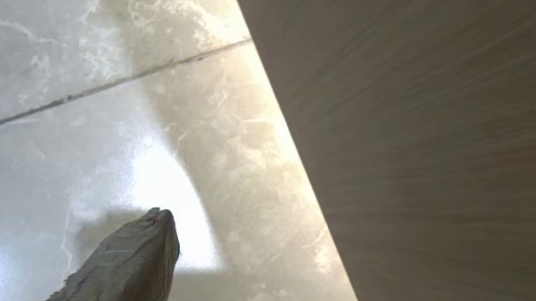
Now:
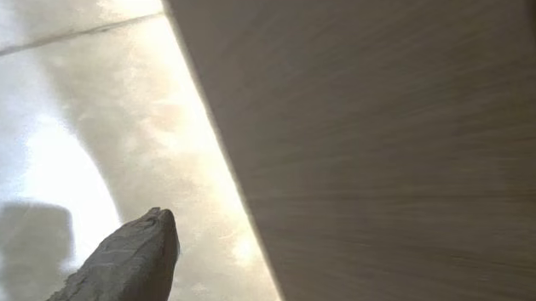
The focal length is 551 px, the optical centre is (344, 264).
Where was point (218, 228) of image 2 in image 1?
[301, 237]
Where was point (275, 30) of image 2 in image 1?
[347, 69]
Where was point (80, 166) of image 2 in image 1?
[179, 182]
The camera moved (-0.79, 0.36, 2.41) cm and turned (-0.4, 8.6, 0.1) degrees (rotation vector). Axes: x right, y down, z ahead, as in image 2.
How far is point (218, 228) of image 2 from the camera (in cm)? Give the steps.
In image 1: (301, 237)
Lens distortion: small
With the camera's turn undone = (301, 237) rotated by (0.4, -8.6, -0.1) degrees = (216, 233)
Disparity in y = 233 − 228 = 5 px, too small to triangulate
Estimated depth ≈ 57.0 cm
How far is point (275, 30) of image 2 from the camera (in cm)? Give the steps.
In image 1: (347, 69)
Lens distortion: small
With the camera's turn undone = (347, 69) rotated by (0.4, -8.6, -0.1) degrees = (263, 63)
Disparity in y = 63 − 30 = 33 px
Pixels from centre = 63 − 264 = -201 px
Depth = (focal length × move down − pixels from centre × move ahead) ÷ disparity = (551 × 0.36 − (-201) × 2.41) ÷ 33 = (198.36 − (-484.41)) ÷ 33 = 682.77 ÷ 33 = 20.7 cm
